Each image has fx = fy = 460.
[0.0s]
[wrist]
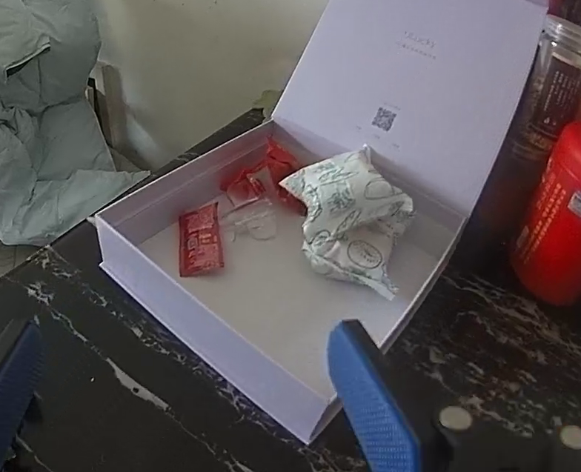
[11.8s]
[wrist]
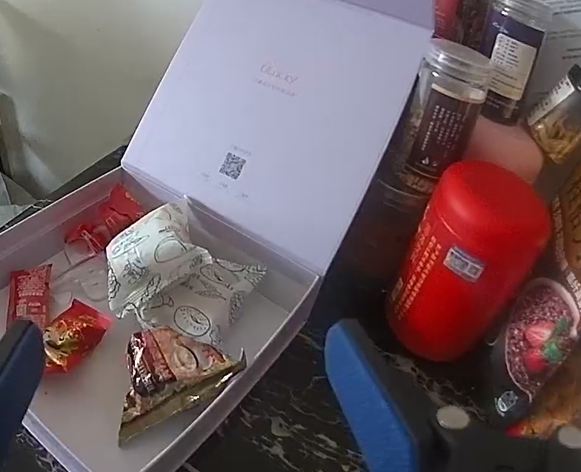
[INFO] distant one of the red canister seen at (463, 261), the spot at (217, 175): the spot at (217, 175)
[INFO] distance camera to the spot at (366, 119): 36.0 cm
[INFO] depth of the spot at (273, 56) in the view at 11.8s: 38.6 cm
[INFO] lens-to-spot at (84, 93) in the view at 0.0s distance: 88.3 cm
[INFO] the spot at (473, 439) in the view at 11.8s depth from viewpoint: 7.7 cm
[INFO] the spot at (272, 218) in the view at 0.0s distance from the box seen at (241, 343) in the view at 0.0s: 15.9 cm
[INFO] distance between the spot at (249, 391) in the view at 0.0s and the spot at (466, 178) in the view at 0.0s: 25.7 cm
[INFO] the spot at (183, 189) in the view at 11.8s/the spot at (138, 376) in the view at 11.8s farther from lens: the spot at (183, 189) in the view at 11.8s
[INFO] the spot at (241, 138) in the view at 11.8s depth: 38.7 cm
